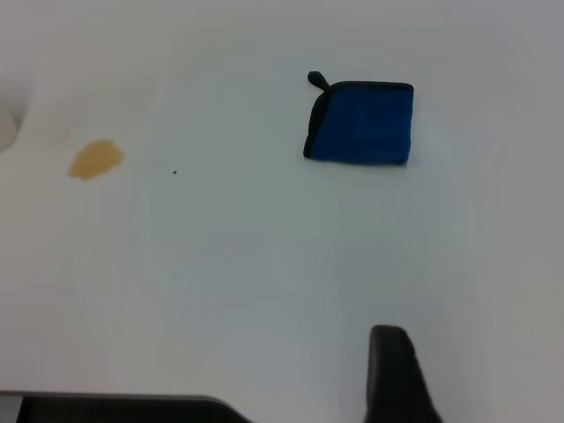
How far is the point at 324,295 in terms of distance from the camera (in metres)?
0.51

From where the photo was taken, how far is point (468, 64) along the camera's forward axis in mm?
657

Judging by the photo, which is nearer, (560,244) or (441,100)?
(560,244)

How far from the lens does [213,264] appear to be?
53.4cm

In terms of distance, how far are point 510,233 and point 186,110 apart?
0.39 meters

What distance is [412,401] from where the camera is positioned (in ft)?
0.30

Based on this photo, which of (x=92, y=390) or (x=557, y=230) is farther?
(x=557, y=230)

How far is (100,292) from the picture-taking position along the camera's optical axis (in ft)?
1.73

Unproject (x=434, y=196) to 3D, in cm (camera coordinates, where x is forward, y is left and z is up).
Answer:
(56.0, -16.3, 2.1)

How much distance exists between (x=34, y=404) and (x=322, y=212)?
1.053ft

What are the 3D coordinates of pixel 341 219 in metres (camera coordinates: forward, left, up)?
(0.552, -0.066, -0.004)

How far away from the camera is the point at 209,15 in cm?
73.9

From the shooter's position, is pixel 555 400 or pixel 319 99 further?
pixel 319 99

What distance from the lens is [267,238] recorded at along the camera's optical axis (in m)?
0.55

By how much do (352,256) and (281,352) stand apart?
118 mm

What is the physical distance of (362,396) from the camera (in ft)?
1.50

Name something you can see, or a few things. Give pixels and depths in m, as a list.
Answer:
- rag [363,123]: 0.595 m

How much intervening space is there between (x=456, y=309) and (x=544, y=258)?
10.4cm
